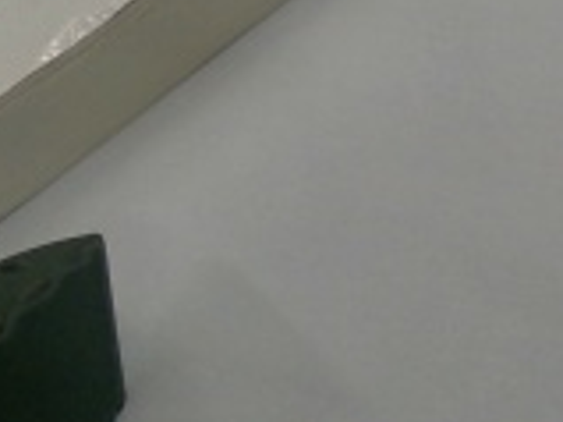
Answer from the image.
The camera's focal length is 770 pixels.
Would point (x=323, y=331) be more than 200 mm from the camera in this shot? Write 1 for yes and 0 for no.
=> 0
Give me the depth of point (x=539, y=111). Tell me briefly.
=> The camera is separated from point (x=539, y=111) by 111 mm.
Please tell me the depth of point (x=306, y=352) as seen from the camera. Tell me briefly.
=> Point (x=306, y=352) is at a depth of 99 mm.
What's the as-the-crow-flies distance from point (x=323, y=331) to point (x=539, y=111)? Tell me briefly.
=> The vector from point (x=323, y=331) to point (x=539, y=111) has a length of 46 mm.
camera to point (x=93, y=250) longer than camera to point (x=54, y=93)? Write 1 for yes and 0 for no.
=> 0
Tell me how far into the scene point (x=231, y=260) sits, measured from the camera. Tell me briefly.
=> The distance between the lens and point (x=231, y=260) is 107 mm.
What's the distance to point (x=522, y=420) from the camera position? Tell me briefly.
=> Point (x=522, y=420) has a depth from the camera of 91 mm.
